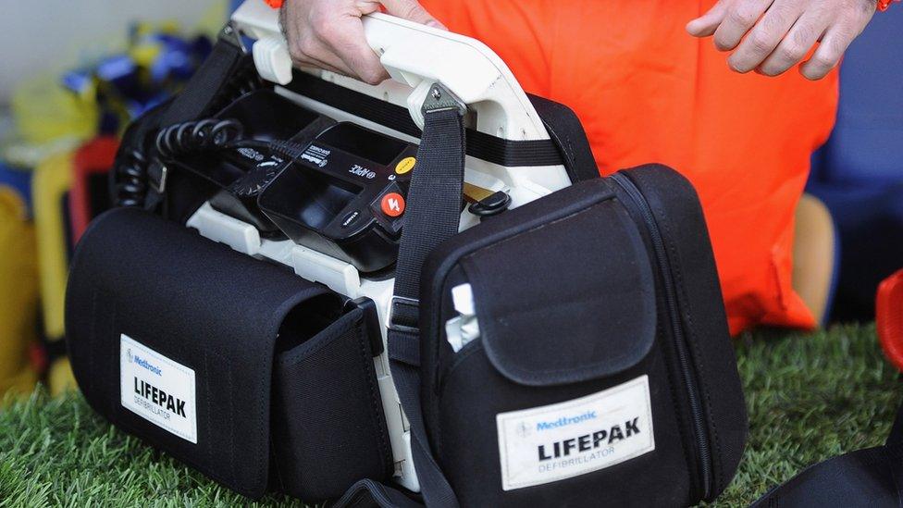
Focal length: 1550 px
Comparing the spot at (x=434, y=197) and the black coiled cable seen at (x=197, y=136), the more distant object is the black coiled cable seen at (x=197, y=136).
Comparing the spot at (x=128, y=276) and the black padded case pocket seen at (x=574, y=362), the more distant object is the spot at (x=128, y=276).
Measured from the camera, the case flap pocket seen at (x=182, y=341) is 110 centimetres away.
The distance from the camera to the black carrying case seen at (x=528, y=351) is 99 centimetres.
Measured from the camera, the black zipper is 103 centimetres away.
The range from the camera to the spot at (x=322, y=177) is 115 centimetres.
